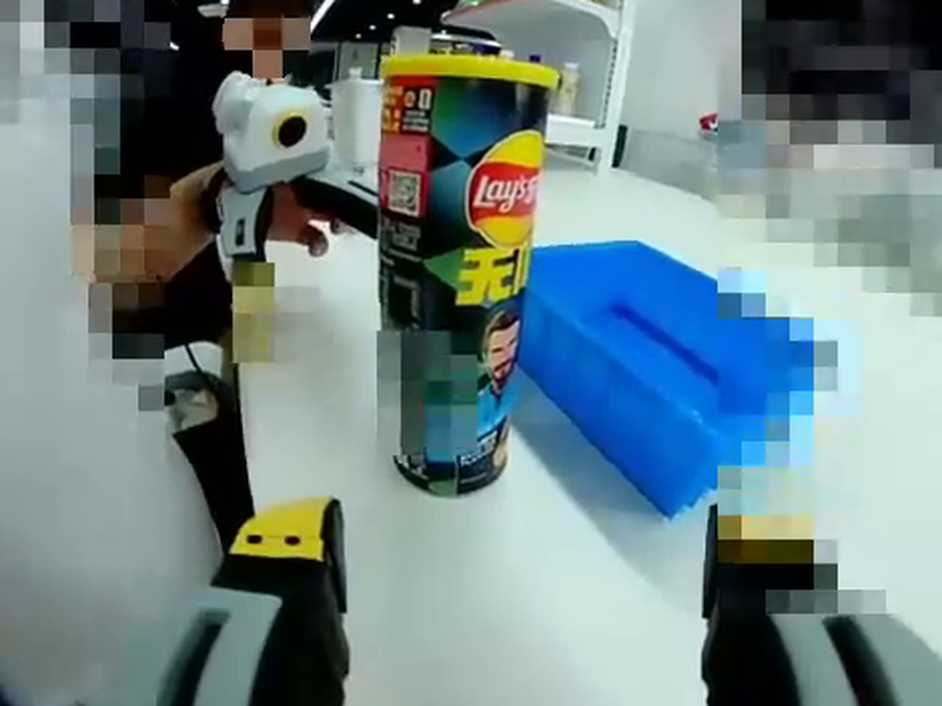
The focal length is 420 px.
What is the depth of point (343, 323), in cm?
34.8
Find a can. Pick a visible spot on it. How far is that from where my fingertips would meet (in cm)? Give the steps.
Where the fingertips would meet: pixel (567, 480), depth ≈ 12.8 cm
Can: pixel (461, 121), depth ≈ 12.5 cm
Ahead = object depth − fingertip depth = 12.5 − 12.8 = -0.3 cm
Right of the fingertips ≈ -3.4 cm
Down from the fingertips ≈ -11.5 cm
Distance = √(ahead² + right² + down²) = √((-0.3)² + (-3.4)² + (-11.5)²) = 12.0 cm
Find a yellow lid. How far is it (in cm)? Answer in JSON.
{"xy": [465, 67], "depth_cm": 11.6}
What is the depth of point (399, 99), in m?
0.12
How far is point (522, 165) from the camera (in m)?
0.14
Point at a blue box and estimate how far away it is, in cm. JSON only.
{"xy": [666, 364], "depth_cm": 34.9}
